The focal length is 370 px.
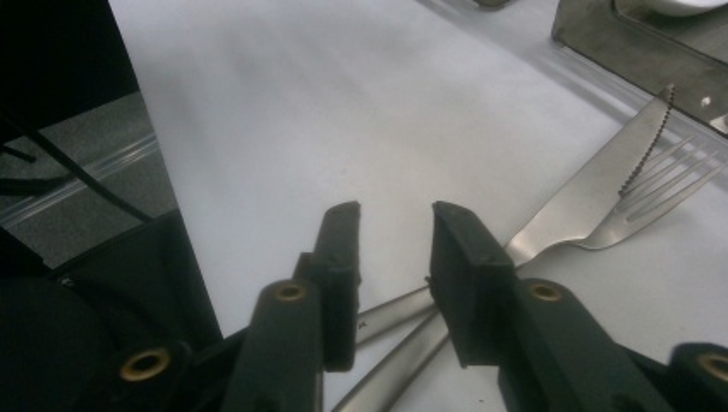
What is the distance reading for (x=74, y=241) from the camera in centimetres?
103.4

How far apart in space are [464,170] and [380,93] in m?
0.079

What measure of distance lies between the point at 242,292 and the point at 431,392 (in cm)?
9.4

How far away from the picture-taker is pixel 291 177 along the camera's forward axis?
0.208 meters

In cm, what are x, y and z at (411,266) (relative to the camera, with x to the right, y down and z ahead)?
(2.1, 2.7, 16.8)

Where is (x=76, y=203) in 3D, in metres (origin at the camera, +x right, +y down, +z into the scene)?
(-0.862, -0.008, 1.113)

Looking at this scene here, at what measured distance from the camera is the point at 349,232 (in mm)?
90

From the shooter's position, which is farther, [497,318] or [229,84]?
[229,84]

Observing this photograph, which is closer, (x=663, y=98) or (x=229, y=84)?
(x=663, y=98)

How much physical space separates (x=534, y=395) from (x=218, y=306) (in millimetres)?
149

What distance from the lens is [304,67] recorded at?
261 mm

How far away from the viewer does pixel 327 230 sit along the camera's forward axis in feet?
0.297

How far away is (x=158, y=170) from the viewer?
3.763ft

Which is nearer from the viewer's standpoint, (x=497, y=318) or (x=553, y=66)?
(x=497, y=318)

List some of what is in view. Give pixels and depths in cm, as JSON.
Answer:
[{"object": "knife", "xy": [593, 189], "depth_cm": 15.6}]

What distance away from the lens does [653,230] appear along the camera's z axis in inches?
6.24

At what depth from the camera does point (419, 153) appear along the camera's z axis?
20.2 cm

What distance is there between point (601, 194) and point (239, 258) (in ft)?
0.546
